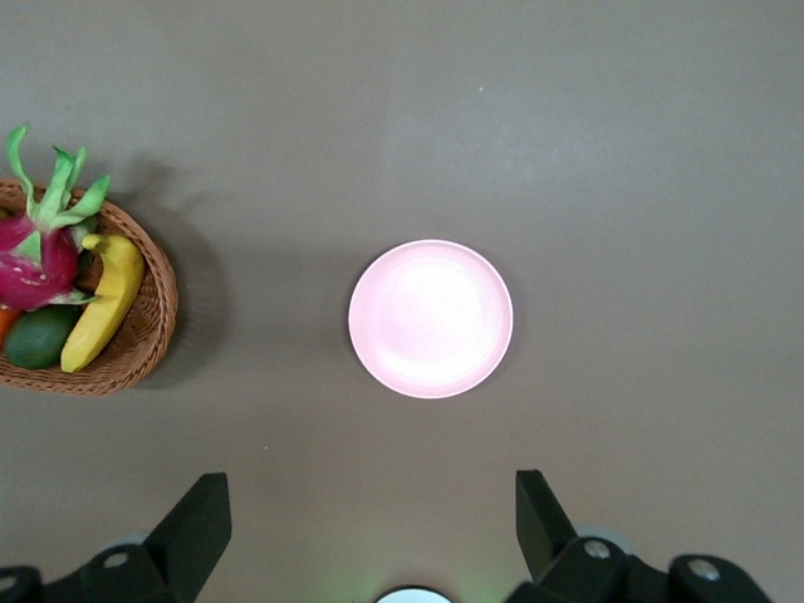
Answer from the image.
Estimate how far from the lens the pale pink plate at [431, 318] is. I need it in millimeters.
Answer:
595 mm
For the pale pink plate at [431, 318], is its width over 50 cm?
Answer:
nope
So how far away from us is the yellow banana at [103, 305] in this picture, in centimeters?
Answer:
56.5 cm
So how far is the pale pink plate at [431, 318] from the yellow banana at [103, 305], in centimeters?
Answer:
38.7 cm
